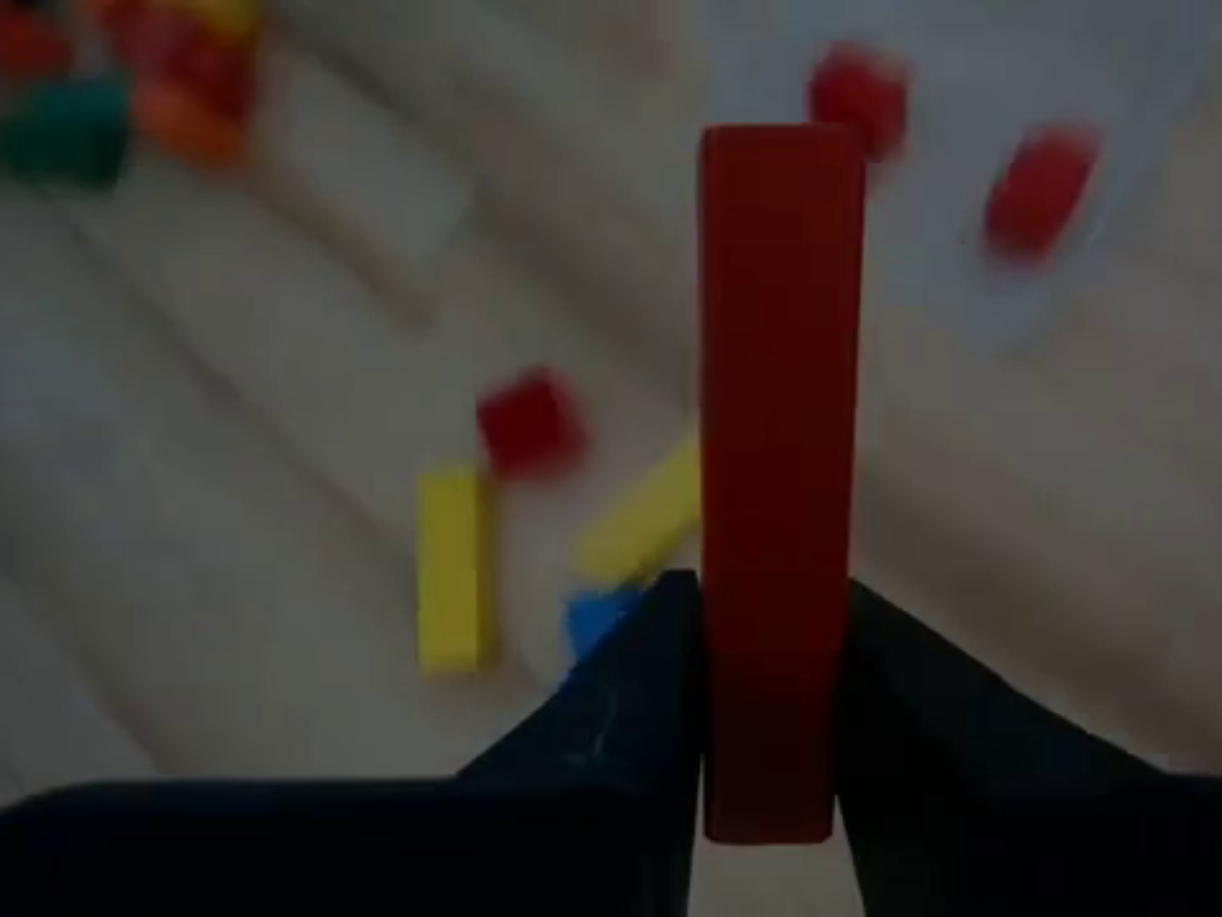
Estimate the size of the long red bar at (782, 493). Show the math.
Real size ≈ 7.4 cm
Edge pixels: (782, 126), (782, 841)
Apparent size = 841 − 126 = 715 px
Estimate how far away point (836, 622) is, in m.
0.084
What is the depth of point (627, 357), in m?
0.325
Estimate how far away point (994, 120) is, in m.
0.308
